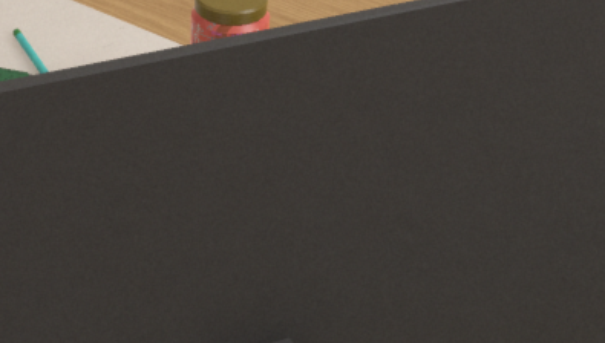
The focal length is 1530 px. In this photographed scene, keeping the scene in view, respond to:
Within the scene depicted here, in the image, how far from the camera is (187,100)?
0.673 m

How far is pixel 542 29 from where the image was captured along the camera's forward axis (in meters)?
0.759

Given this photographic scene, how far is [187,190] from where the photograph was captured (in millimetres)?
700

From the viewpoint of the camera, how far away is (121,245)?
697mm
